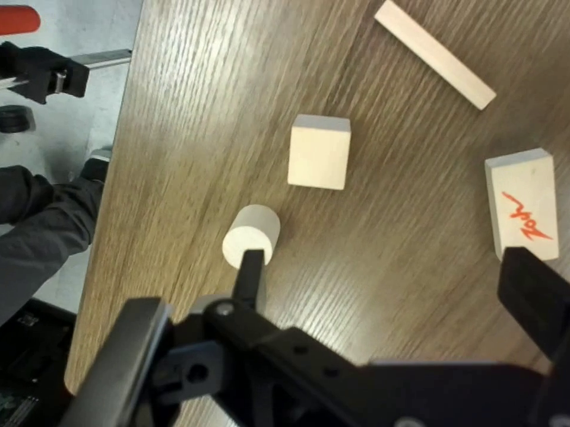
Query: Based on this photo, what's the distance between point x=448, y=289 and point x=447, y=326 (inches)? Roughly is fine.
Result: 1 inch or so.
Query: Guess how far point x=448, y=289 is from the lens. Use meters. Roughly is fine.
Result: Close to 0.27 meters.
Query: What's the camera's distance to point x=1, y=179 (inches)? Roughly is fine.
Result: I'd say 34 inches.
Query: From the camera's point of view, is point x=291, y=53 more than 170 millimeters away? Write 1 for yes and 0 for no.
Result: 1
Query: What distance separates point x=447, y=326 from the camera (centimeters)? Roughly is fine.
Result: Somewhere near 28 centimeters.
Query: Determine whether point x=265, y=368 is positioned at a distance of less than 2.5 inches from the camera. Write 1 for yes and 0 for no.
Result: 0
